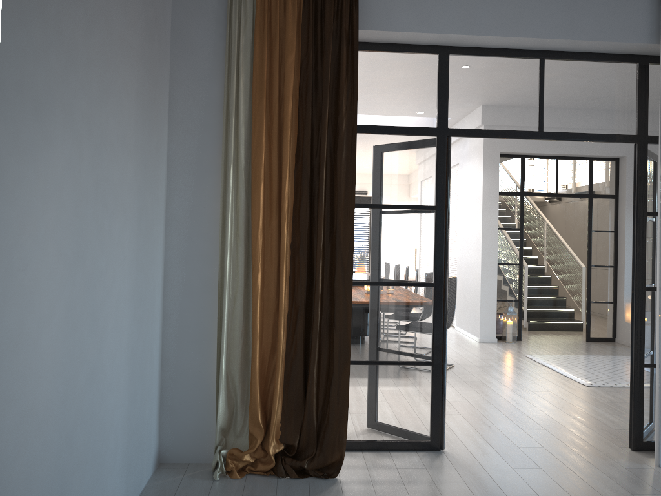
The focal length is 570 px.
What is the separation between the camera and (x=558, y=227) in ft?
43.9

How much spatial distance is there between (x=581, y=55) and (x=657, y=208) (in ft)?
3.85

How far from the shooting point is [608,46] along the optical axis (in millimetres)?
3788

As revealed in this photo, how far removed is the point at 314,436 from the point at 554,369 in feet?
13.0

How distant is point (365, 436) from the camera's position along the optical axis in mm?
3778

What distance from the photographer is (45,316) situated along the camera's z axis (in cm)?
183

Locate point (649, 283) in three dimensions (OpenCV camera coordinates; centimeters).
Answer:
(218, 34, 391)

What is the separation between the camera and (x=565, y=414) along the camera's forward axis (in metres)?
4.68

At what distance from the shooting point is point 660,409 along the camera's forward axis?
3621 millimetres

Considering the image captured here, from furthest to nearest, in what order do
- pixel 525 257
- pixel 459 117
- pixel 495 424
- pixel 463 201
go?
pixel 525 257 → pixel 463 201 → pixel 495 424 → pixel 459 117

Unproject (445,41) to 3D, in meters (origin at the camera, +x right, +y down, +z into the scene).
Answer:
(0.75, -1.26, 3.75)

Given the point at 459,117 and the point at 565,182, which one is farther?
the point at 565,182

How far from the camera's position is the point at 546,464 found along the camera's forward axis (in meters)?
3.60

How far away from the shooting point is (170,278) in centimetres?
350

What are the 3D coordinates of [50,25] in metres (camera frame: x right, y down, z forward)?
(-0.89, -0.66, 1.81)

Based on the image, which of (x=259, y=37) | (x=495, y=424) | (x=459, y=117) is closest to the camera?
(x=259, y=37)

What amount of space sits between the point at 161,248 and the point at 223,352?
0.72 m

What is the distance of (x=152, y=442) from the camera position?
330cm

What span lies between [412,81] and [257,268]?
1.63 metres

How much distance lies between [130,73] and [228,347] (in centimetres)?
165

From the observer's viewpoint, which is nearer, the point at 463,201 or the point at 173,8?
the point at 173,8

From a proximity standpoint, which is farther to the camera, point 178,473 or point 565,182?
point 565,182

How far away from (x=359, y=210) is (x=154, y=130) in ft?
4.55
